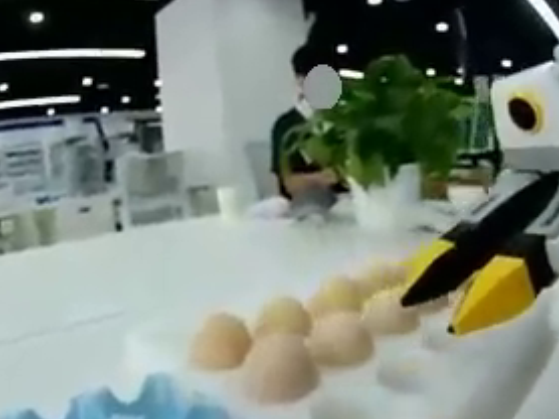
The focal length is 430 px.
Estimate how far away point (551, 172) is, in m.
0.219
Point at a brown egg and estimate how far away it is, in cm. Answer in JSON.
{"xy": [282, 375], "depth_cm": 21.6}
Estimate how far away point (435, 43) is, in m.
4.282
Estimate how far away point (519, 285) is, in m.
0.184
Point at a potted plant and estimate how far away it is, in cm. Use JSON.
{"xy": [389, 133], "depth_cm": 69.5}
